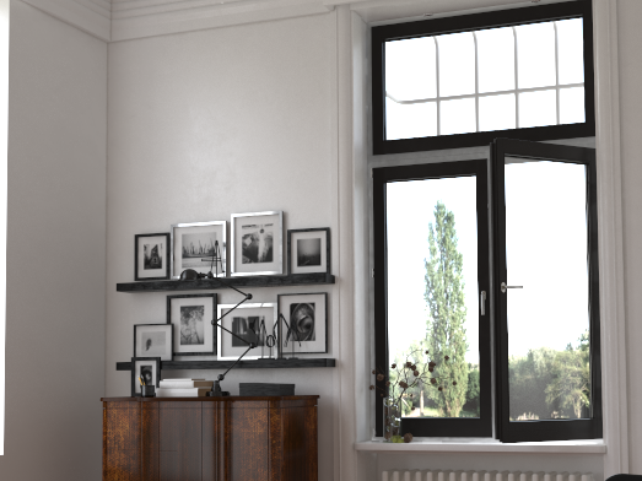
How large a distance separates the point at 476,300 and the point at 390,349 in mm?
650

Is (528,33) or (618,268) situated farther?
(528,33)

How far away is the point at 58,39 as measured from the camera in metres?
7.28

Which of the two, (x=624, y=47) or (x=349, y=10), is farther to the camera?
(x=349, y=10)

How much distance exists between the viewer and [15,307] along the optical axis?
6701 millimetres

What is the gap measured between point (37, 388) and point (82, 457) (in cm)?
65

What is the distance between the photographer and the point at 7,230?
22.0 ft

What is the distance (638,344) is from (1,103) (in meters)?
4.06

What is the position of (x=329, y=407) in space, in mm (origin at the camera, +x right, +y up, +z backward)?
(54, -1053, -6802)

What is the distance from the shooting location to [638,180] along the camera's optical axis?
619cm

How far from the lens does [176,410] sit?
6.44 meters

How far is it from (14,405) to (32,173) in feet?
4.72

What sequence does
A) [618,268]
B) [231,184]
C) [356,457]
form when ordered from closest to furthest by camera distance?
[618,268], [356,457], [231,184]

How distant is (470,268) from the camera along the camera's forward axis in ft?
22.4

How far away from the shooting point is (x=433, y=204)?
6975 mm

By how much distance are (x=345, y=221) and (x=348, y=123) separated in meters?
0.63

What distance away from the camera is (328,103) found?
704 centimetres

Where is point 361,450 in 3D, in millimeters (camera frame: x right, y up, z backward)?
(254, -1321, -6766)

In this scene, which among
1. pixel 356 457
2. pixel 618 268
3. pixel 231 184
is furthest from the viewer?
pixel 231 184

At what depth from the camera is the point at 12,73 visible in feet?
22.4

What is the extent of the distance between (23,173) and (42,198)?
22 centimetres

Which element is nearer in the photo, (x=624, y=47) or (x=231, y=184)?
(x=624, y=47)

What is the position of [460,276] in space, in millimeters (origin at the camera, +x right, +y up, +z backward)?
(886, -229, -6845)
